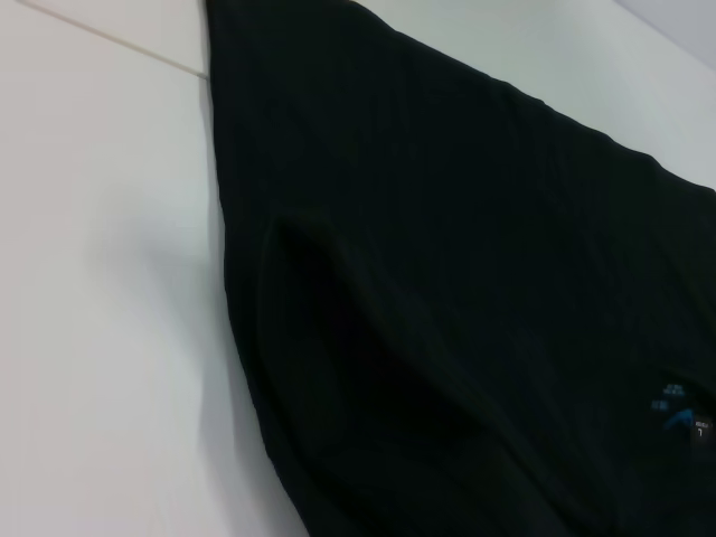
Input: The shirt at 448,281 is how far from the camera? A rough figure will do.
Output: 34 centimeters
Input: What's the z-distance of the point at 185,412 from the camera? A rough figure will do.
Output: 21 centimeters
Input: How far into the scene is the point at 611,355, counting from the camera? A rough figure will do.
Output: 38 centimeters
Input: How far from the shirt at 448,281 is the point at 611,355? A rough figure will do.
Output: 12 centimeters
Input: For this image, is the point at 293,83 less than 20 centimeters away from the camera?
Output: no
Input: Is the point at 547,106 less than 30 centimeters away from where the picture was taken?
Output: no
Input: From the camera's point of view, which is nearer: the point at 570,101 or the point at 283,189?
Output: the point at 283,189
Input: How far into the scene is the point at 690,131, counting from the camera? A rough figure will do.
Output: 78 centimeters
